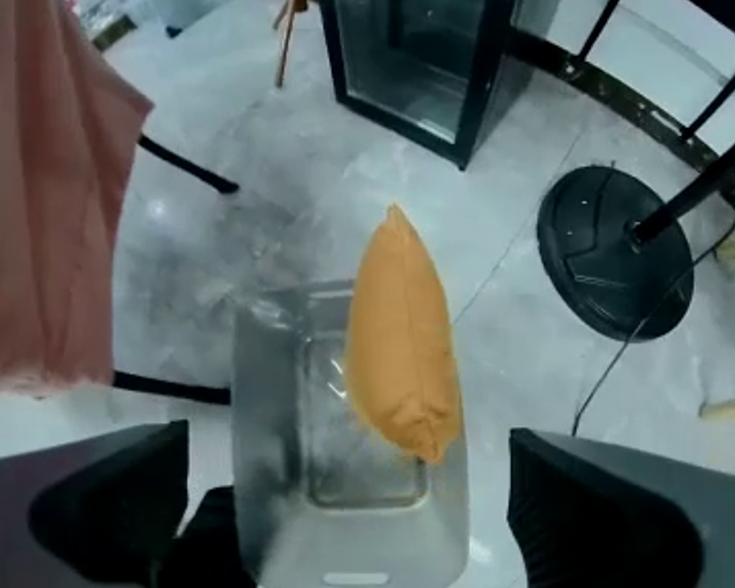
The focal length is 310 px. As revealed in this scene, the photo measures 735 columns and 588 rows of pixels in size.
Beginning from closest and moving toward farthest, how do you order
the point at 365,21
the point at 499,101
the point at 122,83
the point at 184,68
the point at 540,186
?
the point at 122,83 → the point at 365,21 → the point at 499,101 → the point at 540,186 → the point at 184,68

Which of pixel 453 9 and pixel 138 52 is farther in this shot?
pixel 138 52

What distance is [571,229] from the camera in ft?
1.913

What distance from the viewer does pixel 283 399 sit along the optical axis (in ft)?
1.572

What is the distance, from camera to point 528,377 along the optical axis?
55.8 cm

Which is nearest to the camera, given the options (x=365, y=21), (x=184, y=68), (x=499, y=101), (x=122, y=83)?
(x=122, y=83)

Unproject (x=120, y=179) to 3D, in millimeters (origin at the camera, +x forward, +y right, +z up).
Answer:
(354, -358, 165)

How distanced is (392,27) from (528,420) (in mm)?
778

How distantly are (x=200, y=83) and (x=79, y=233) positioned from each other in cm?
86.4

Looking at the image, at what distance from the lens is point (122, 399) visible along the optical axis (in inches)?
22.24

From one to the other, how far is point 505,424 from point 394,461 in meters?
0.217

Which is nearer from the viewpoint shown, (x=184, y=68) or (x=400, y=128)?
(x=400, y=128)

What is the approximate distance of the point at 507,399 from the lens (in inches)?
21.62

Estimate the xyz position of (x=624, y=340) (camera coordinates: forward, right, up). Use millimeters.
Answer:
(551, 539, -100)

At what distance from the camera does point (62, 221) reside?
0.837ft

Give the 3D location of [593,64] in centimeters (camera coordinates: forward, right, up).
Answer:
(64.2, 65.1, 63.2)

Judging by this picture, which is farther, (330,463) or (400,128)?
(400,128)

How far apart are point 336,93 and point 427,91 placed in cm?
25.9

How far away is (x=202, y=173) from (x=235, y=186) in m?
0.087

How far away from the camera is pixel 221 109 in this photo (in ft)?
2.546

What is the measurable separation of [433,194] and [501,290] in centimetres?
25.6

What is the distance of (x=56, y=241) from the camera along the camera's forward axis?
0.816 ft

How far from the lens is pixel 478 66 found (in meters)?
0.433
